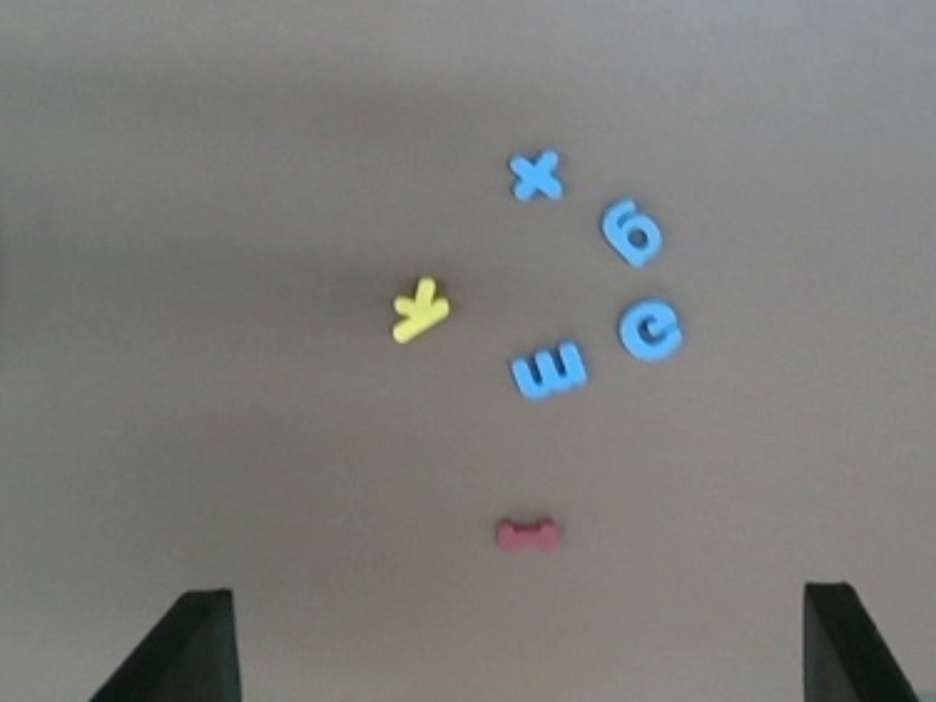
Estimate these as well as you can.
how much further does the gripper need to advance to be level with the blue letter seen at (541, 379)

14.2 in.

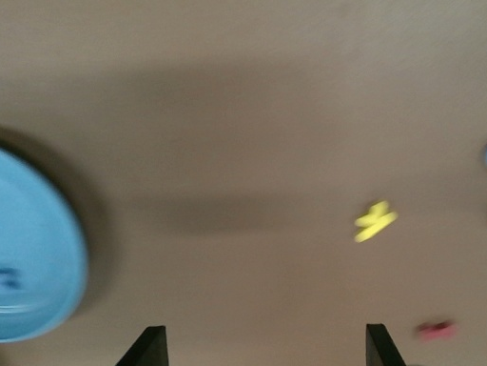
how much further does the gripper need to advance to be level with the round shallow blue plate seen at (35, 251)

6.5 in.

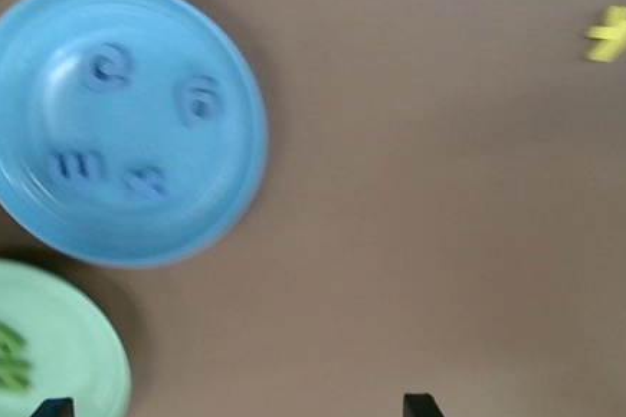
how much further does the gripper need to advance to be level with the round shallow blue plate seen at (118, 122)

9.5 in.

